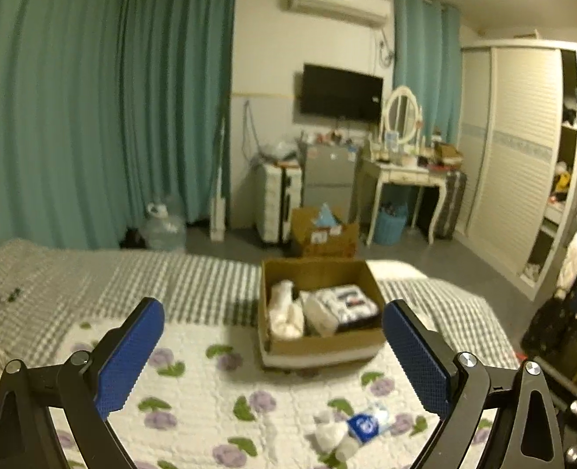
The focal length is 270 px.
Operator: Point to a floor box, then give the depth in m.
Robot: (325, 233), 1.73 meters
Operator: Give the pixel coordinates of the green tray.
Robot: I don't see the green tray anywhere in the frame.
Operator: Locate a cardboard box and estimate the distance from the camera (m).
Robot: (321, 343), 0.39 meters
Operator: Point to a checked blanket.
Robot: (98, 281)
Operator: What's the depth of the spot at (136, 25) in this frame? Measure in m.
Robot: ~1.42 meters
